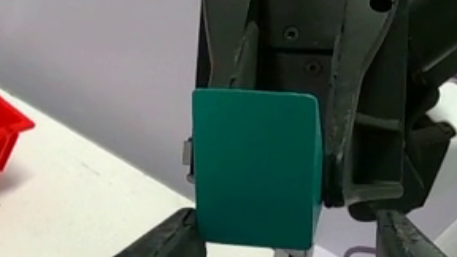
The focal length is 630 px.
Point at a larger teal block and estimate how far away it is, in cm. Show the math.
Position in the image: (256, 138)
Endpoints: (257, 91), (257, 246)
Span in pixels = 246 - 91 = 155 px
Real span ~ 3.3 cm
Distance from the camera = focal length * real span / span in pixels = 630 * 3.3 / 155 = 13.4 cm
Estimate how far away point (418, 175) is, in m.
0.347
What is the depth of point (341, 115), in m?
0.165
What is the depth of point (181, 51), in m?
0.808
